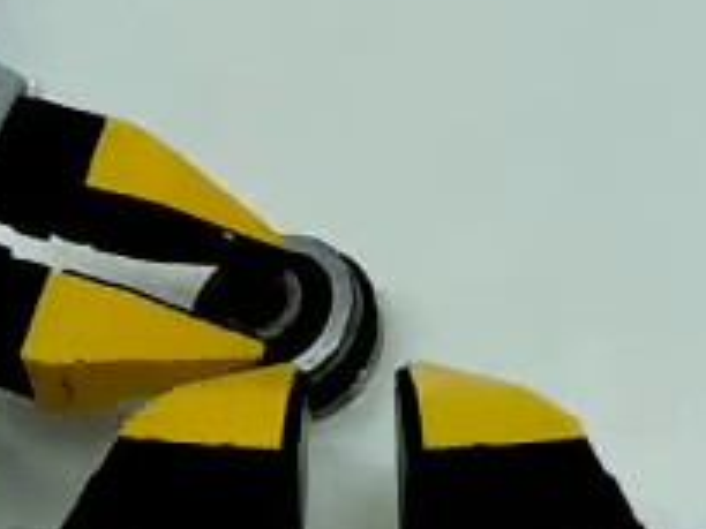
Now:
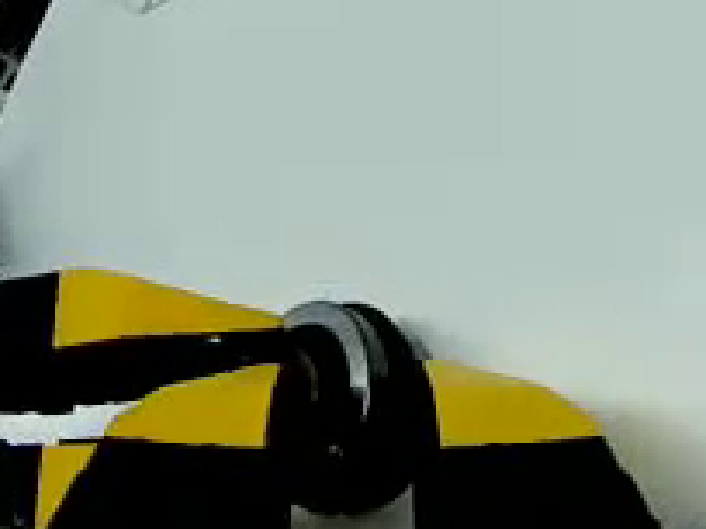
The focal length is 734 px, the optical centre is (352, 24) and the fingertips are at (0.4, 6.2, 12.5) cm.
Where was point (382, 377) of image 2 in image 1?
[358, 326]
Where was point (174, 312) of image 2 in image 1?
[201, 197]
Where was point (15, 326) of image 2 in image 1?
[46, 147]
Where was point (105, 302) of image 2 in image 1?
[144, 163]
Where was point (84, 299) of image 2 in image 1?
[126, 152]
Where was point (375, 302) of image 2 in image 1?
[364, 267]
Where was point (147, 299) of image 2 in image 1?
[181, 175]
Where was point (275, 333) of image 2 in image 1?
[275, 250]
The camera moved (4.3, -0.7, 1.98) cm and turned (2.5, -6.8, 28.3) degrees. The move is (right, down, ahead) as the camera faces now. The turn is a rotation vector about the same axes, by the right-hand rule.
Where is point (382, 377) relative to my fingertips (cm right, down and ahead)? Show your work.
Match in image 1: (358, 326)
Lens distortion: large, but it has little effect on this depth
With the camera's turn undone = (358, 326) rotated by (-2.5, 6.8, -28.3) degrees = (600, 307)
Shift in x = 600 - 382 = 218 px
Pixels from centre = 600 - 352 = 248 px
Depth = (focal length · move right - pixels from centre · move ahead) / shift = (734 · 4.3 - 248 · 1.98) / 218 = (3156.2 - 491.04) / 218 = 2665.16 / 218 = 12.2 cm
Right of the camera ≈ 0.5 cm
Down from the camera ≈ 6.4 cm
Offset = (right, down, depth) - fingertips = (0.5, 6.4, 12.2) - (0.4, 6.2, 12.5) = (0.1, 0.2, -0.3) cm
Between the fingers? yes
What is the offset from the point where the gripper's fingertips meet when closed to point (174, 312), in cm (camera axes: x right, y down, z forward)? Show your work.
Match in image 1: (201, 197)
Lens distortion: large, but it has little effect on this depth
With the camera's turn undone = (201, 197) rotated by (-2.5, 6.8, -28.3) degrees = (393, 258)
Shift in x = 393 - 174 = 219 px
Pixels from centre = 393 - 352 = 41 px
Depth = (focal length · move right - pixels from centre · move ahead) / shift = (734 · 4.3 - 41 · 1.98) / 219 = (3156.2 - 81.18) / 219 = 3075.02 / 219 = 14.0 cm
Right of the camera ≈ -3.7 cm
Down from the camera ≈ 6.0 cm
Offset = (right, down, depth) - fingertips = (-3.7, 6.0, 14.0) - (0.4, 6.2, 12.5) = (-4.1, -0.2, 1.5) cm
Between the fingers? no
